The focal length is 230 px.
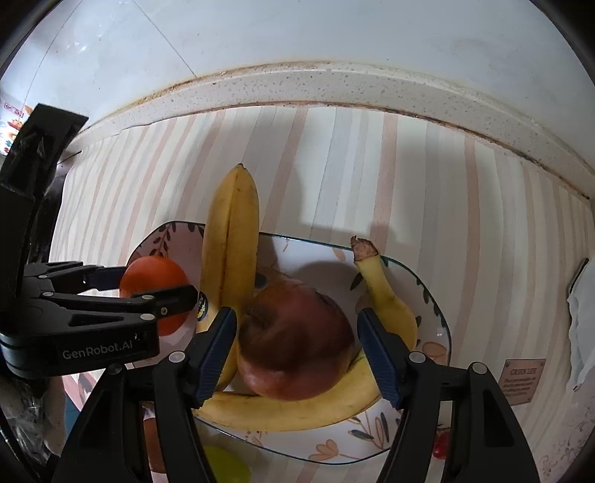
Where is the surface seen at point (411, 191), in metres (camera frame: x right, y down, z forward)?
(0.091, -0.048, 0.162)

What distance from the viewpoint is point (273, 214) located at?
0.601 feet

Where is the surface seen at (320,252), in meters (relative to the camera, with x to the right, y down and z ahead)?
(0.015, 0.000, 0.146)

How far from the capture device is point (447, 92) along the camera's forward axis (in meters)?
0.13

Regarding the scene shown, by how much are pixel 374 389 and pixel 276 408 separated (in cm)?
6.1

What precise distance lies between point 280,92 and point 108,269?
0.23m

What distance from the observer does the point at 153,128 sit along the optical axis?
24.6 centimetres

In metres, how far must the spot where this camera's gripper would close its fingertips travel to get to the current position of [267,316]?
0.03

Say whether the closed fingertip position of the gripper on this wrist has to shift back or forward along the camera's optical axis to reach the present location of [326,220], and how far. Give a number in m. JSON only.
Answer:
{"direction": "forward", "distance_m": 0.044}

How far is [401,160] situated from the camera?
167 millimetres

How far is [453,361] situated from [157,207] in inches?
12.42

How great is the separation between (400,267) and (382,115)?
0.14 m

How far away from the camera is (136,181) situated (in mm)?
233

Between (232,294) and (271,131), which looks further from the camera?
(271,131)

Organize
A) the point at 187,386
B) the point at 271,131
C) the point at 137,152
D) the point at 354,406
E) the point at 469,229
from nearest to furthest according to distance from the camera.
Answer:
1. the point at 187,386
2. the point at 354,406
3. the point at 469,229
4. the point at 271,131
5. the point at 137,152

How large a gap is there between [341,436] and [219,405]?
0.09 meters

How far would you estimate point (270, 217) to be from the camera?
0.18 metres

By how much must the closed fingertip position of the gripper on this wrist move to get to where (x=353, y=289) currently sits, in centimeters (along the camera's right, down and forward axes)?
(3.7, -1.2, 2.0)

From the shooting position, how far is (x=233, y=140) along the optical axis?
0.676 feet

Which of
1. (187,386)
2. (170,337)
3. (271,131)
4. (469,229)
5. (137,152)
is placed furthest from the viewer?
(137,152)

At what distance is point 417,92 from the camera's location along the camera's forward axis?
0.14 metres

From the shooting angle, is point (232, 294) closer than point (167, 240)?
Yes

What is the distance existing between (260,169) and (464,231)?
18.2 cm

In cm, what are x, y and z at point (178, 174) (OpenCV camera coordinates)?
(-12.8, -8.5, 21.6)

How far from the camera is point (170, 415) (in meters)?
0.04

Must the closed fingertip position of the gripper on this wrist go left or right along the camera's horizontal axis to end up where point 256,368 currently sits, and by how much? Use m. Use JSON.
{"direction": "left", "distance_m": 0.020}
